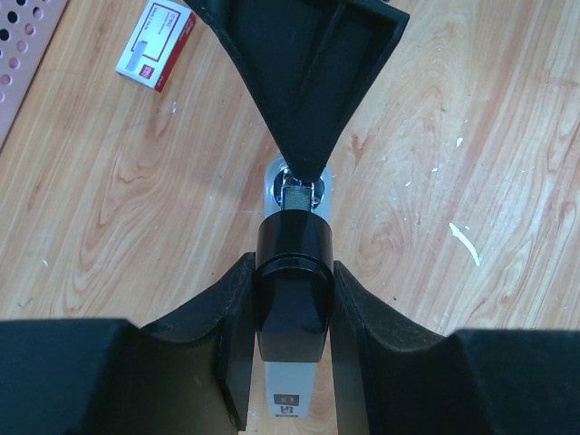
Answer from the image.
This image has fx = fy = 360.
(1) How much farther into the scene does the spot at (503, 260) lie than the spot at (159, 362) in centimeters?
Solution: 19.1
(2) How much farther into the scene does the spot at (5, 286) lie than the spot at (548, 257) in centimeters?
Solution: 5.8
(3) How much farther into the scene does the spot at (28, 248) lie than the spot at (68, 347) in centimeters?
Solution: 25.9
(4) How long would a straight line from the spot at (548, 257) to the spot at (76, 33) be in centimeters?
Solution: 40.9
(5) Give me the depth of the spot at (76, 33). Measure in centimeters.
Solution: 30.2
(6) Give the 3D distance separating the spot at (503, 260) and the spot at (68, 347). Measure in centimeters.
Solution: 26.2
